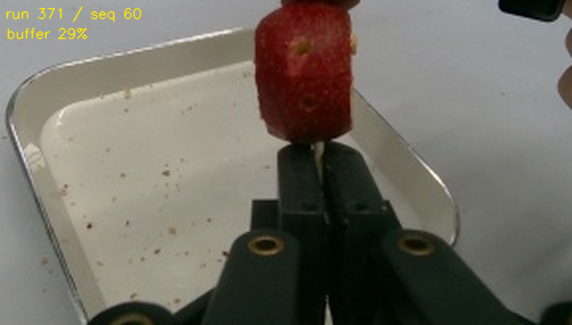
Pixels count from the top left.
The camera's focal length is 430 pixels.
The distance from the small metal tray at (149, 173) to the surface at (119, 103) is 4 centimeters.
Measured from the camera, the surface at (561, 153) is 26 centimeters away.
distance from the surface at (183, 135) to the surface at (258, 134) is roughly 4 centimeters
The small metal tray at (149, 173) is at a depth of 18 centimeters.
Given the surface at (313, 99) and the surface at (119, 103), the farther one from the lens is the surface at (119, 103).
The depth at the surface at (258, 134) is 21 centimeters.
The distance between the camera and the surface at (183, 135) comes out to 19 centimeters.
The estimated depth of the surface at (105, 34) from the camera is 23 centimeters.
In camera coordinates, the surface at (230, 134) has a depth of 20 centimeters.
